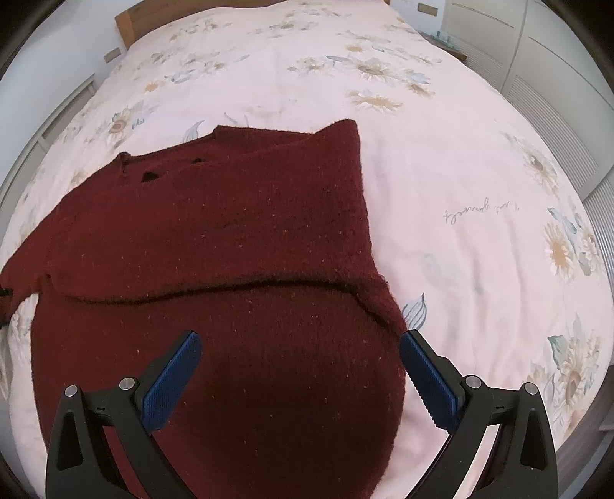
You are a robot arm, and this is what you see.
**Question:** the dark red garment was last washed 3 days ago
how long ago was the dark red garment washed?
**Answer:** 3 days ago

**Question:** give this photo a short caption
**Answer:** half-folded garment on a floral bed

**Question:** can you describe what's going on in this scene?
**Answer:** a dark red garment is spread out on a bed with a pale floral cover, and its top part is folded over. two black gripper fingers with blue pads reach in from the bottom of the view. part of a wooden headboard shows at the top, with white panelled surfaces off to the right.

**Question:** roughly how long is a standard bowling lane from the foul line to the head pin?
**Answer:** it's about 60 feet, or a little over 18 metres.

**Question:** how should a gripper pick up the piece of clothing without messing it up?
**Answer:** pinch a folded edge and lift slowly

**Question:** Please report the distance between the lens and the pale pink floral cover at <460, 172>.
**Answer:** 22.2 cm.

